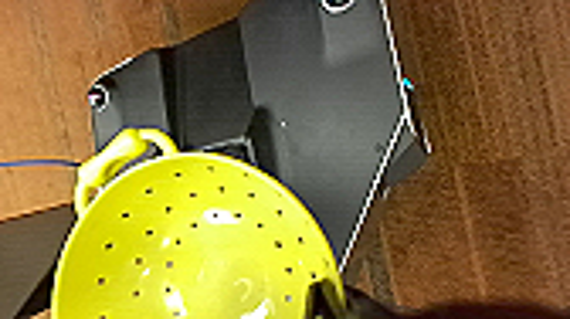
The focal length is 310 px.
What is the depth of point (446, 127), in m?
0.628
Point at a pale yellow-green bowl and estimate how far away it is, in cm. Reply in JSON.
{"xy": [195, 246], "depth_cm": 15.0}
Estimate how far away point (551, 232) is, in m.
0.586
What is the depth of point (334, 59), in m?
0.424
